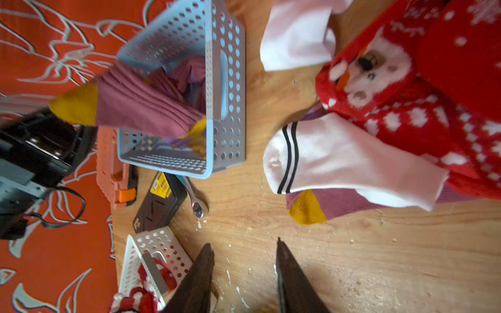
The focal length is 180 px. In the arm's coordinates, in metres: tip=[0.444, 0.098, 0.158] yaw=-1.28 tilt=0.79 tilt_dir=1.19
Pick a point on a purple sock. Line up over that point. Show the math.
Purple sock: pixel (306, 207)
Going straight down, the gripper lands at: (319, 199)
Error right in the picture ≈ -0.015 m
Error up in the picture ≈ -0.011 m
Picture right, in the arm's axes = (cos(yaw), sin(yaw)) = (cos(-1.28), sin(-1.28)) = (0.287, -0.958)
Picture up, in the arm's axes = (-sin(yaw), cos(yaw)) = (0.958, 0.287)
Move = error right × picture right + error up × picture up = -0.015 × (0.287, -0.958) + (-0.011) × (0.958, 0.287) = (-0.015, 0.011) m
Target = tip + move = (0.444, 0.098) + (-0.015, 0.011) = (0.429, 0.109) m
Length of the move = √((-0.015)² + 0.011²) = 0.019 m
Lined up before the move (within 0.02 m)? 0.019 < 0.02, so yes
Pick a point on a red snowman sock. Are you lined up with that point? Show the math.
Red snowman sock: pixel (393, 81)
Going straight down, the gripper lands at: (319, 199)
Error right in the picture ≈ 0.063 m
Error up in the picture ≈ 0.101 m
Picture right, in the arm's axes = (cos(yaw), sin(yaw)) = (cos(-1.28), sin(-1.28)) = (0.287, -0.958)
Picture up, in the arm's axes = (-sin(yaw), cos(yaw)) = (0.958, 0.287)
Move = error right × picture right + error up × picture up = 0.063 × (0.287, -0.958) + 0.101 × (0.958, 0.287) = (0.115, -0.031) m
Target = tip + move = (0.444, 0.098) + (0.115, -0.031) = (0.559, 0.067) m
Length of the move = √(0.115² + (-0.031)²) = 0.119 m
Lined up (within 0.02 m)? 0.119 ≥ 0.02, so no
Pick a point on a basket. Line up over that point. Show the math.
Basket: pixel (225, 152)
Going straight down, the gripper lands at: (319, 199)
Error right in the picture ≈ -0.102 m
Error up in the picture ≈ 0.050 m
Picture right, in the arm's axes = (cos(yaw), sin(yaw)) = (cos(-1.28), sin(-1.28)) = (0.287, -0.958)
Picture up, in the arm's axes = (-sin(yaw), cos(yaw)) = (0.958, 0.287)
Move = error right × picture right + error up × picture up = -0.102 × (0.287, -0.958) + 0.050 × (0.958, 0.287) = (0.019, 0.112) m
Target = tip + move = (0.444, 0.098) + (0.019, 0.112) = (0.463, 0.210) m
Length of the move = √(0.019² + 0.112²) = 0.114 m
Lined up before the move (within 0.02 m)? 0.114 ≥ 0.02, so no
